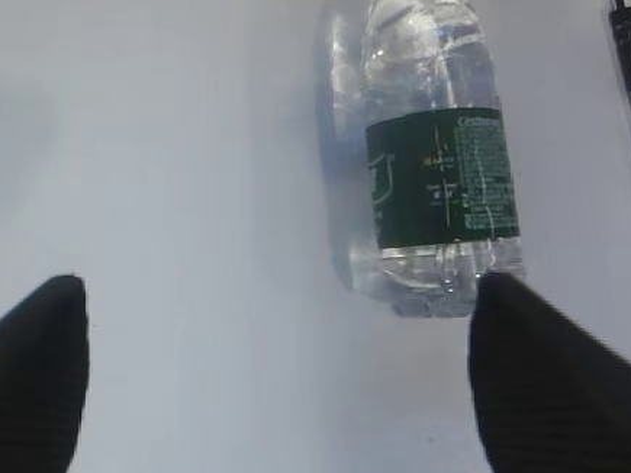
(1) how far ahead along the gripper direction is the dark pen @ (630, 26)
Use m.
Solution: 0.255 metres
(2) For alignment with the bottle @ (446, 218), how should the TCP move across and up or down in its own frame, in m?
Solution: right by 0.067 metres / down by 0.059 metres
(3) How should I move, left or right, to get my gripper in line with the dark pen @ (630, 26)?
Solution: right
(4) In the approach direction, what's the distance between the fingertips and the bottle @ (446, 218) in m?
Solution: 0.151 metres
